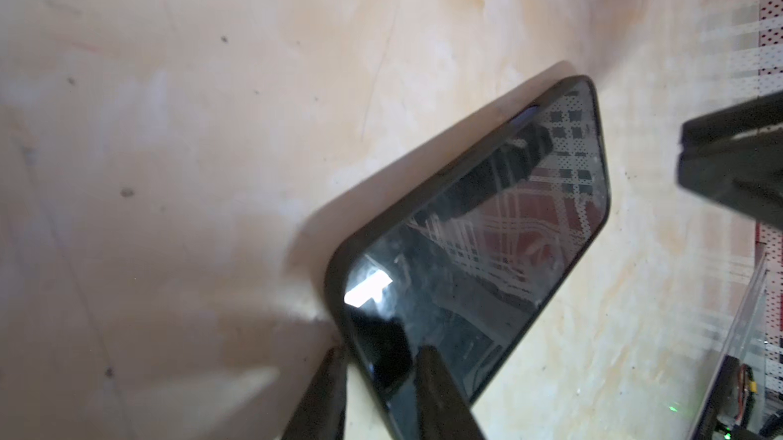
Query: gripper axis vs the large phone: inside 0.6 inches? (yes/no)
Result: No
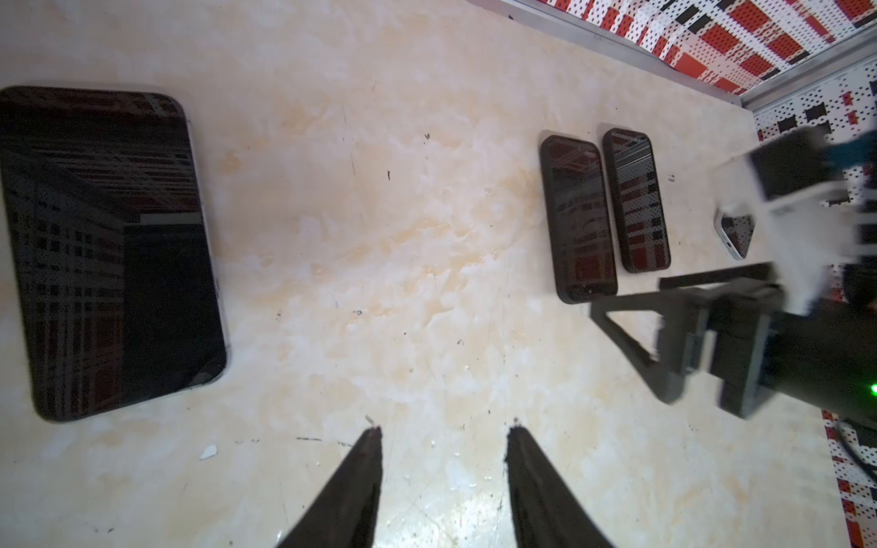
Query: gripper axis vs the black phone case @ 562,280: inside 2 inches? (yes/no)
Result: No
